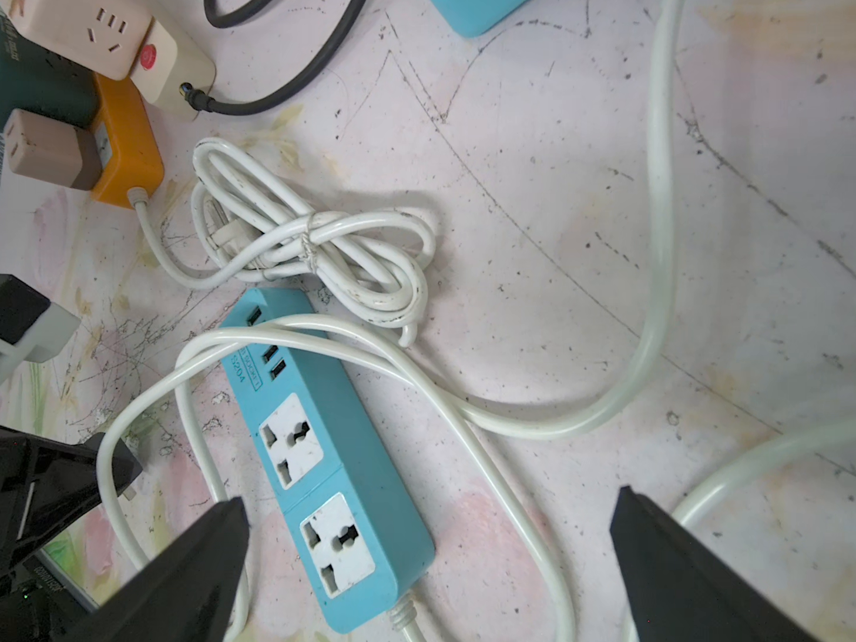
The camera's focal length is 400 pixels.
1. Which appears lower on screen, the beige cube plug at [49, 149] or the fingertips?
the fingertips
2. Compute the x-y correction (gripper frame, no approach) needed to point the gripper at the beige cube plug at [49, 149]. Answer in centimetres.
left 26.4 cm / up 5.0 cm
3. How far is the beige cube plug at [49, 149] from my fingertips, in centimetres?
roughly 34.9 cm
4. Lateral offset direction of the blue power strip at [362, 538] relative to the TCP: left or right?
left
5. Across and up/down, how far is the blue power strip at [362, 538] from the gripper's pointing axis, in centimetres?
left 2.8 cm / down 7.9 cm
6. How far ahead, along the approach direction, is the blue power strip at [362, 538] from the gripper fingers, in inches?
roughly 1.9 in
